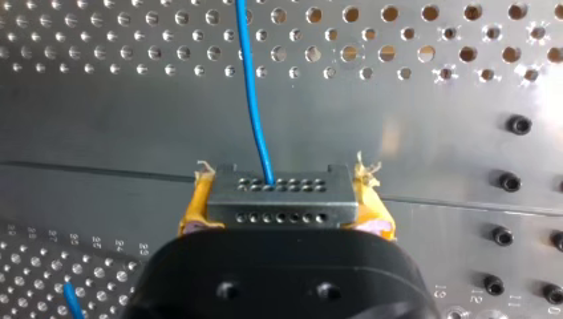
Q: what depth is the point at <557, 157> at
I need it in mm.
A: The point at <557, 157> sits about 203mm away.
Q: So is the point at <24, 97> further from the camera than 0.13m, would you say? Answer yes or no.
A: yes
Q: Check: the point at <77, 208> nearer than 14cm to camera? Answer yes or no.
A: no
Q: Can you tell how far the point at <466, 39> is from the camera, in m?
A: About 0.202m from the camera.
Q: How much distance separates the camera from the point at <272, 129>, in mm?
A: It's roughly 241mm from the lens.
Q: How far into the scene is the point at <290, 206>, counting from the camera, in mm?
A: Looks like 113mm.
